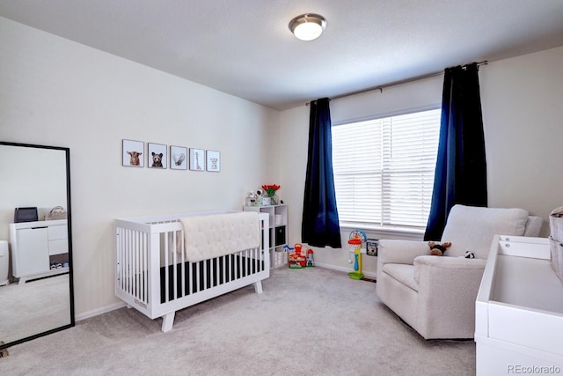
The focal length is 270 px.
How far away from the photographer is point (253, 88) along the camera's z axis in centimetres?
331

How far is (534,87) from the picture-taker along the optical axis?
2.45 metres

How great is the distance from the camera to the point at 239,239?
8.49 feet

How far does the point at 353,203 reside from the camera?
11.9 feet

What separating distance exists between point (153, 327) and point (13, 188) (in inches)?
56.0

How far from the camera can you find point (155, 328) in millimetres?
2090

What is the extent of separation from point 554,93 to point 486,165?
763mm

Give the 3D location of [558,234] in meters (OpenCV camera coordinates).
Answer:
(1.03, 0.17, 1.01)

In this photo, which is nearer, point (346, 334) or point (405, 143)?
point (346, 334)

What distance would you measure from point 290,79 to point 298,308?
93.1 inches

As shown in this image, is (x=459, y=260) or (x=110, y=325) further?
(x=110, y=325)

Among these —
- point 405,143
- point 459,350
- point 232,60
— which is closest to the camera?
point 459,350

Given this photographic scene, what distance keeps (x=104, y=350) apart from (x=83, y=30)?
7.61 feet

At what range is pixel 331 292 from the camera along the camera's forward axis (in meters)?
2.82

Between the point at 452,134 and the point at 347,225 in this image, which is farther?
the point at 347,225

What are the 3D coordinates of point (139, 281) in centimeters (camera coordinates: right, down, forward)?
(-112, 74, 216)

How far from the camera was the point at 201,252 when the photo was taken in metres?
2.26

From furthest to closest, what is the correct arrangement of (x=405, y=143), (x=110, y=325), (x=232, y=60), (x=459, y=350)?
(x=405, y=143)
(x=232, y=60)
(x=110, y=325)
(x=459, y=350)

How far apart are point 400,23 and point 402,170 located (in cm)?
164

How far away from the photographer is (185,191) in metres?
3.06

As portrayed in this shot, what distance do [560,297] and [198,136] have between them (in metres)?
3.10

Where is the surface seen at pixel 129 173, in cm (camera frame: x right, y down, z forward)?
(-145, -13, 260)

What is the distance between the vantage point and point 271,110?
13.7ft
